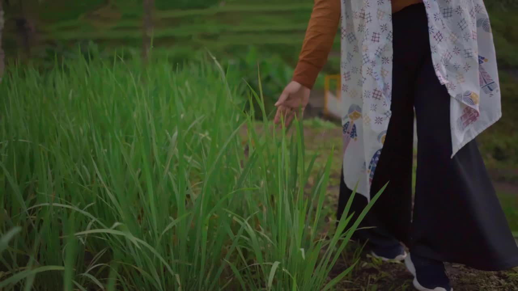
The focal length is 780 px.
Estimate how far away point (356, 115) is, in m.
2.480
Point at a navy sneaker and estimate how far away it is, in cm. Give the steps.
Pixel: (427, 274)
Opposite edges: (405, 258), (452, 290)
Size in pixels = √((452 - 405)² + (290 - 258)²) = 57 px
Actual size ≈ 17.0 cm
Depth = focal length × actual size / size in pixels = 780 × 17.0 / 57 = 232.6 cm
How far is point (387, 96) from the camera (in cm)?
233.5
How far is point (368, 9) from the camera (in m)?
2.303
